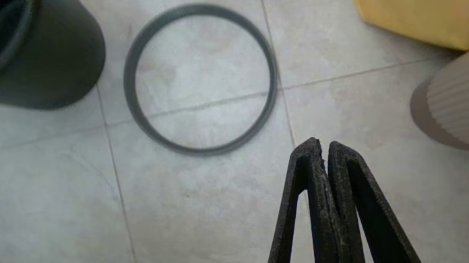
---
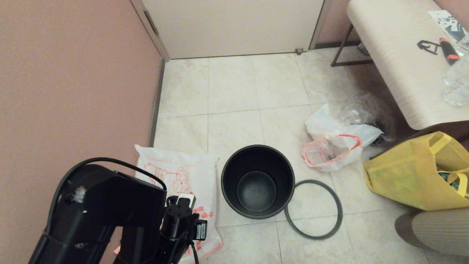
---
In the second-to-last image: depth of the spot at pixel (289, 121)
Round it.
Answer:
74 centimetres
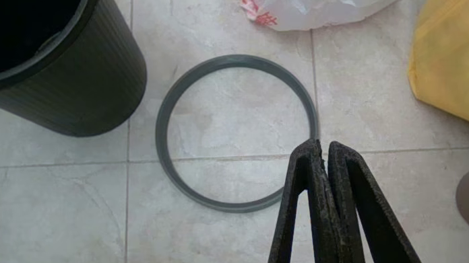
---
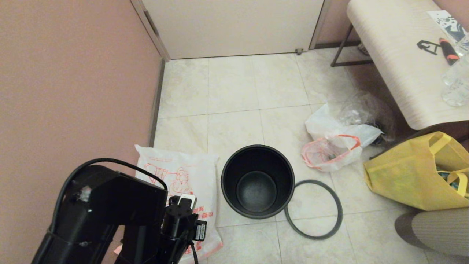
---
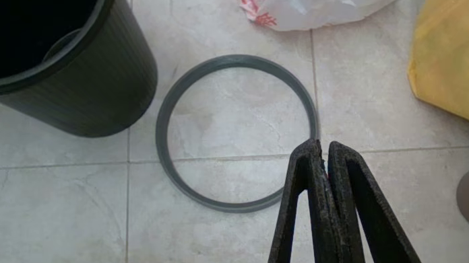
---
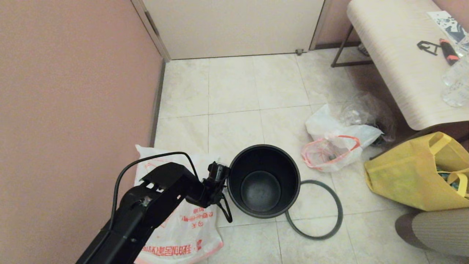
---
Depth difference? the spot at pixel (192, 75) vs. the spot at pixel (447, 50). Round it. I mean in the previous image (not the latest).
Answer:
14 centimetres
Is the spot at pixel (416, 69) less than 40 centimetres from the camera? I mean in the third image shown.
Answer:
nope
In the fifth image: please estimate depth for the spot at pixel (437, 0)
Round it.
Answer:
61 centimetres
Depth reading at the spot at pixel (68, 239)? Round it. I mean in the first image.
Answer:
76 centimetres
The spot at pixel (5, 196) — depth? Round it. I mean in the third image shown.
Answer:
71 centimetres
